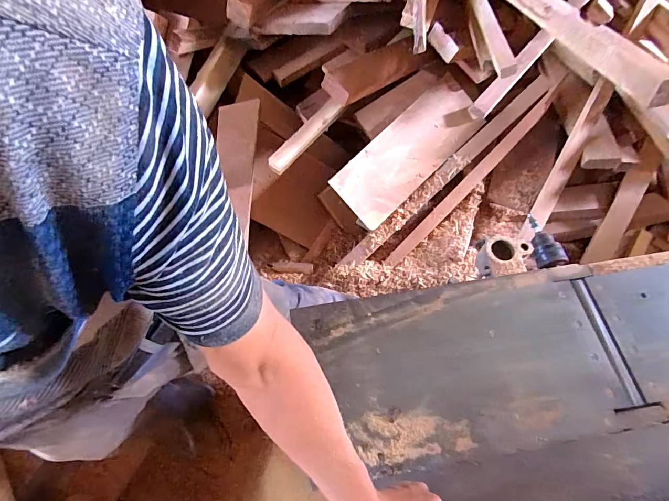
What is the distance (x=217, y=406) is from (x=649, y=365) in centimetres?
106.4

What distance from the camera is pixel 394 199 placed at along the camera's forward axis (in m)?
1.17

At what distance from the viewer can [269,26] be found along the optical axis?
1004mm

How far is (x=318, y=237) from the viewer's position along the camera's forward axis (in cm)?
130.9

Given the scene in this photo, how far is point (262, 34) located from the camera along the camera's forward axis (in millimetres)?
1038

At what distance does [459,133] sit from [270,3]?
0.72 m

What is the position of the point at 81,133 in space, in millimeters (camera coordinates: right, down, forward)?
(-96, -44, 138)

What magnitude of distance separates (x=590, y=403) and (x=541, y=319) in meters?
0.14

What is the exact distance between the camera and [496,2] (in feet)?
3.47

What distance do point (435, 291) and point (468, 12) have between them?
34.70 inches

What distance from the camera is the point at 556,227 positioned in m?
1.40

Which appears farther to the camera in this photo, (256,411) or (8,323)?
(256,411)

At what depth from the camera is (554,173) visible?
1162 millimetres

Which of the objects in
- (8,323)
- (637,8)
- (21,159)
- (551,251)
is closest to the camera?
(21,159)

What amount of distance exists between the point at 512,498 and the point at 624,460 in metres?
0.18

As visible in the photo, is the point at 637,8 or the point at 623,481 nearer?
the point at 623,481

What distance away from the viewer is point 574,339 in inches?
23.65

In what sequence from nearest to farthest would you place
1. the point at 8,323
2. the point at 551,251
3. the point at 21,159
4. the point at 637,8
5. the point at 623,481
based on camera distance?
the point at 21,159 < the point at 8,323 < the point at 623,481 < the point at 551,251 < the point at 637,8

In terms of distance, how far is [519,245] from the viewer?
0.88 meters

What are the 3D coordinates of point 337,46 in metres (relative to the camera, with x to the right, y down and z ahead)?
(0.011, -0.685, 1.224)

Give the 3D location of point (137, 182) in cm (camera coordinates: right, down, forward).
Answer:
(-8.8, -3.0, 16.3)

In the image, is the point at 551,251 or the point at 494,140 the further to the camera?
the point at 494,140

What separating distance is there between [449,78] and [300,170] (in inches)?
22.55
